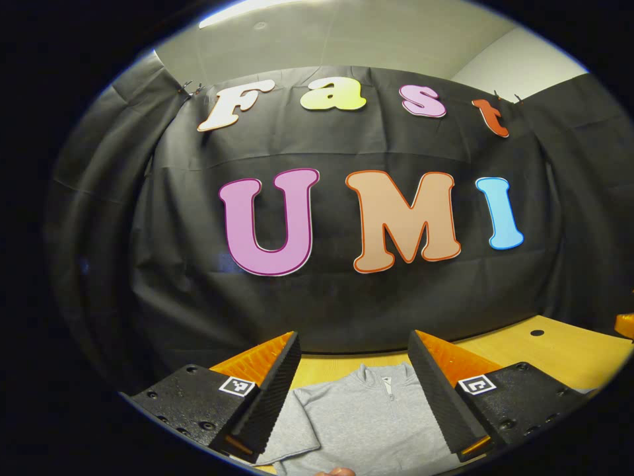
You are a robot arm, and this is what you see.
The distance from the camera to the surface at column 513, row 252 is 46.9 cm.
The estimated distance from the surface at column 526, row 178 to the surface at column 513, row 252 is 35.4 cm.
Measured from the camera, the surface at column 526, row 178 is 47.0 cm away.
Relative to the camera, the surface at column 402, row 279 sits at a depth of 55.6 cm.
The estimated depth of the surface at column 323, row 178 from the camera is 60.0 cm.
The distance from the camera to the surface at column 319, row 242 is 58.8 cm.
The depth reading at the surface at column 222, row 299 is 61.8 cm.
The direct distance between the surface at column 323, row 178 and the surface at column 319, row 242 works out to 21.3 cm.
